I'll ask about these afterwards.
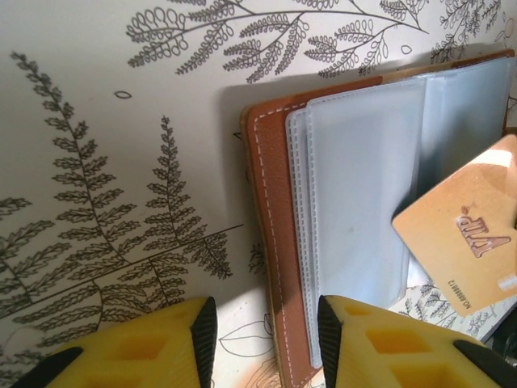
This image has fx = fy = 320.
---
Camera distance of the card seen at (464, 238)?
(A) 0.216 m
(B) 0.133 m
(B)
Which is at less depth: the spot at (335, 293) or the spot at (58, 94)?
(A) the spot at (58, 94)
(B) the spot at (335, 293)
(A)
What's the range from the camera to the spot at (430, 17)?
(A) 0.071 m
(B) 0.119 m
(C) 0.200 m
(B)
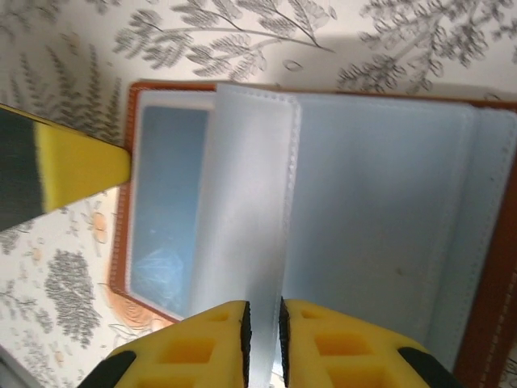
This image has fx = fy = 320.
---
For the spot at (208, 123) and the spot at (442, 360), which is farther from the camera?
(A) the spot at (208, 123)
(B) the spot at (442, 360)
(A)
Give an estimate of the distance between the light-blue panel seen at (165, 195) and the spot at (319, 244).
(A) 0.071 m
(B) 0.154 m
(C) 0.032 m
(A)
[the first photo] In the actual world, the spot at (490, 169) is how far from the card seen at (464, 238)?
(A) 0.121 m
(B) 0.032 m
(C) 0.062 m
(B)
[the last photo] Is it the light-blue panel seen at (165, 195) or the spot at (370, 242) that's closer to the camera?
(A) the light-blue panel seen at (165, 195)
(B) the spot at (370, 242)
(B)
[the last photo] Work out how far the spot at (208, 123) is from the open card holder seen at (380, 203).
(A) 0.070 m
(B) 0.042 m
(A)
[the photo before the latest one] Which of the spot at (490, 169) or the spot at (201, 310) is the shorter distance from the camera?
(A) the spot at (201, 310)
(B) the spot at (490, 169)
(A)
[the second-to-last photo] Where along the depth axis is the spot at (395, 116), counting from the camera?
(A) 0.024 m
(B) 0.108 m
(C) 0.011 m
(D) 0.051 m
(B)
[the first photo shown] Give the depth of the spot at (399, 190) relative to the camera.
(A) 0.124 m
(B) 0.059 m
(A)
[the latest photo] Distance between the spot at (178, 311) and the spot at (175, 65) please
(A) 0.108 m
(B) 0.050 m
(A)
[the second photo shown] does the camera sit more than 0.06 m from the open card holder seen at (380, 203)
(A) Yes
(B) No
(A)
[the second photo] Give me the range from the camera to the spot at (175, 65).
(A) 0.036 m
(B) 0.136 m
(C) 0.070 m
(B)
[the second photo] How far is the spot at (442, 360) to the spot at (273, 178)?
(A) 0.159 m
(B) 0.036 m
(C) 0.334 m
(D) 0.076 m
(D)
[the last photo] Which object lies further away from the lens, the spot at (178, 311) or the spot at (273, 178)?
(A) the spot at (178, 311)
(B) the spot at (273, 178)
(A)
